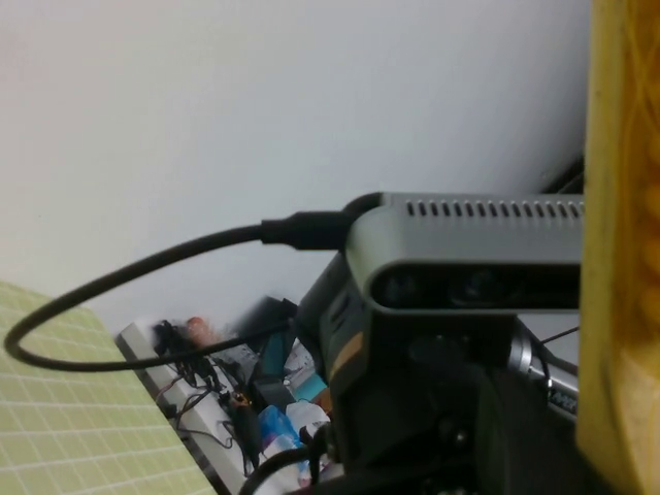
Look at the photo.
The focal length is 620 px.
[request] Looking at this photo, what's the depth of pixel column 187, row 405? Reply in plain English.
[reply] 38.8 inches.
[request] Is it more than 30 inches from the camera to pixel column 572, row 139? Write 1 for yes and 0 for no.
[reply] 1
[request] From the camera's point of view, which is nearer: pixel column 75, row 158 or pixel column 70, row 258? Reply in plain English.
[reply] That would be pixel column 75, row 158.
